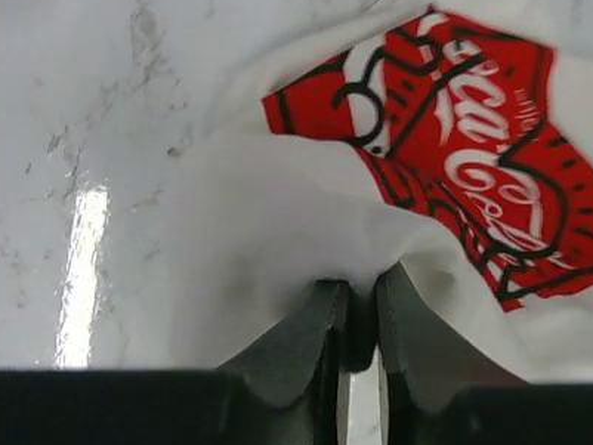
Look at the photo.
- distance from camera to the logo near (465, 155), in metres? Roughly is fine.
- 0.42 metres
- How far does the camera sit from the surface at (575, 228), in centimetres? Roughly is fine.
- 44 centimetres
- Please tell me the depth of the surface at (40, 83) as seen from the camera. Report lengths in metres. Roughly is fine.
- 0.38 metres
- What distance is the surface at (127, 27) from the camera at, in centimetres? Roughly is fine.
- 38 centimetres
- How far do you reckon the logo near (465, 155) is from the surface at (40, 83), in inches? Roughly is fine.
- 11 inches
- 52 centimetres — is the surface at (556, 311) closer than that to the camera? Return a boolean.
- true
